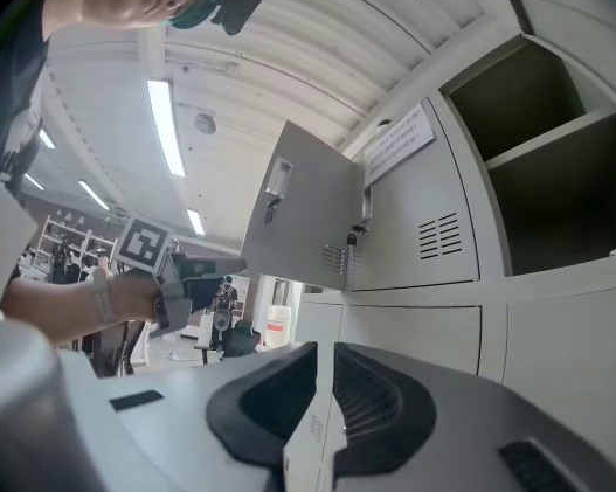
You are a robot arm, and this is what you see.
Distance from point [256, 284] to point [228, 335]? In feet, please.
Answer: Roughly 8.4 feet in a straight line.
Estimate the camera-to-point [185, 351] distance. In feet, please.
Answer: Estimated at 9.9 feet.
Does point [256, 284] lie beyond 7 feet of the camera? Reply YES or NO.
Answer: YES.
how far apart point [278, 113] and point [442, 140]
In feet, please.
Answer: I'd say 5.2 feet.
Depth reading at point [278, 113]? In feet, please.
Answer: Estimated at 4.6 feet.
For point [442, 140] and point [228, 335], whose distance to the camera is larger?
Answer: I think point [228, 335].
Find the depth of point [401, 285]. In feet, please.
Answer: Approximately 0.9 feet.
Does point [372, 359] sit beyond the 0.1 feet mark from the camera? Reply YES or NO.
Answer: YES.
